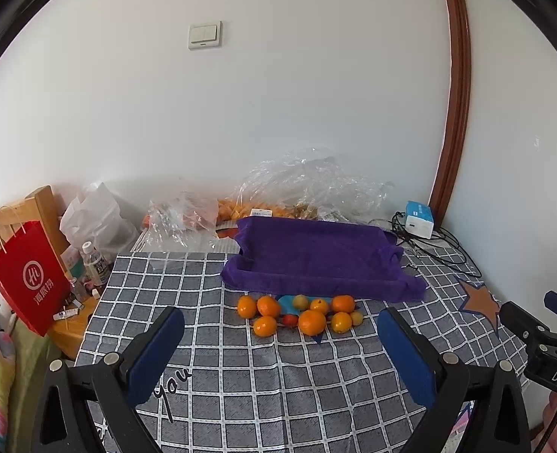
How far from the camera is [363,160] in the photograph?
0.66 metres

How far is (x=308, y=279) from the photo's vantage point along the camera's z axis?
388 millimetres

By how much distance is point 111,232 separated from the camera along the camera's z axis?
0.53 m

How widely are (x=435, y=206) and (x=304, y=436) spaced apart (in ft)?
2.70

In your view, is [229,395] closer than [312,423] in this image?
No

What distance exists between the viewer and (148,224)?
551mm

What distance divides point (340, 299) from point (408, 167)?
0.56 metres

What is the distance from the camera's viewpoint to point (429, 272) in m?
0.46

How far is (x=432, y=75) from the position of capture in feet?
1.69

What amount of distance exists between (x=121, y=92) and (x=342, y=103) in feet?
2.13

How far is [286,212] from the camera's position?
61.2 centimetres

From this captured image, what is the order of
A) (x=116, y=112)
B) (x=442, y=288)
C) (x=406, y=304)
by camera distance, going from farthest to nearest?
(x=116, y=112)
(x=442, y=288)
(x=406, y=304)

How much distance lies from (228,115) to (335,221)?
1.331 ft

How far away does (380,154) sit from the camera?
0.65 m

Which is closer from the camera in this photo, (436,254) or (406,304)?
(406,304)

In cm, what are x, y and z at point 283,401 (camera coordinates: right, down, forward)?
(0.5, 21.7, 23.0)

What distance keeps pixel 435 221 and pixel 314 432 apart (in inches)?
32.03

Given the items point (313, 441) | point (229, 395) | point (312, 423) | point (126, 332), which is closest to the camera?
point (313, 441)

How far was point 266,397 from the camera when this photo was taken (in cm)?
23.4

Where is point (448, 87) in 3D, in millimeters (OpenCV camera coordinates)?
(581, -496, 529)

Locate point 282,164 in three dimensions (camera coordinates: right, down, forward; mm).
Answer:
(9, -166, 610)

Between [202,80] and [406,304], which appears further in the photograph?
[202,80]

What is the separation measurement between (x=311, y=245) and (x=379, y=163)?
37.0cm
